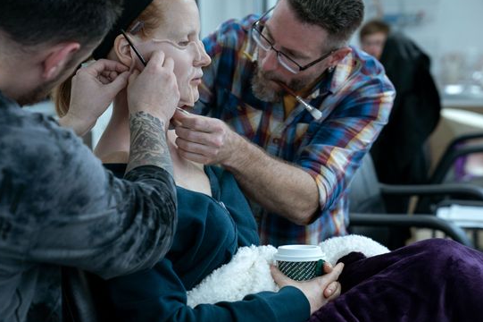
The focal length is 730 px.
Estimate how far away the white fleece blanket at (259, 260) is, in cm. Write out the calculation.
Opposite edges: (187, 298), (386, 247)
Real size: about 38.4 cm
Size in pixels = sqrt((386 - 187)^2 + (298 - 247)^2) = 205 px
Depth = focal length * real size / size in pixels = 730 * 38.4 / 205 = 136.7 cm
